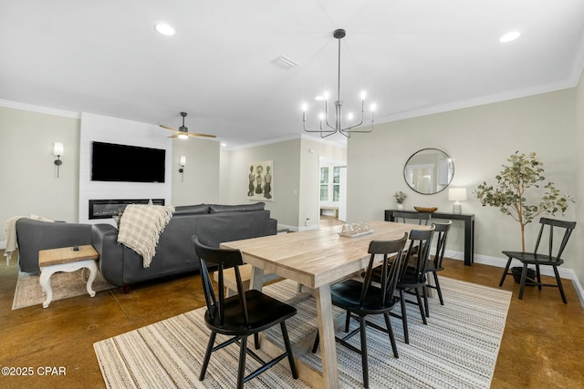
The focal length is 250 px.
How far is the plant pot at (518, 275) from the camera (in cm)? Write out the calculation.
Opposite edges: (510, 272), (535, 276)
Physical span: about 31.7 cm
Span in pixels = sqrt((535 - 510)^2 + (276 - 272)^2) = 25 px
Distance from the camera = focal length * physical span / span in pixels = 250 * 31.7 / 25 = 317.0 cm
